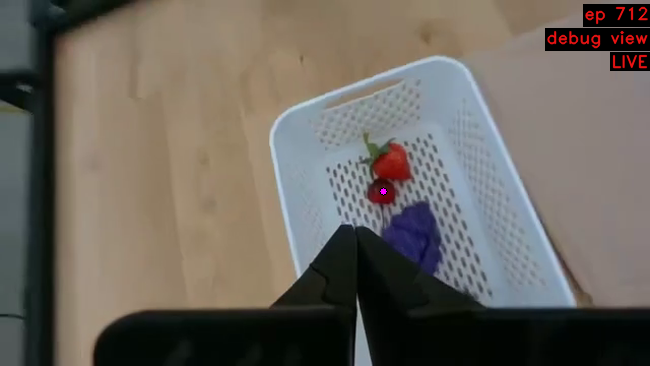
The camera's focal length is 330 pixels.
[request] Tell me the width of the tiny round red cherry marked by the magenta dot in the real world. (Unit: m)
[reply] ~0.023 metres
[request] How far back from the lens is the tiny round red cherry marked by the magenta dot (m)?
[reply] ~0.276 metres
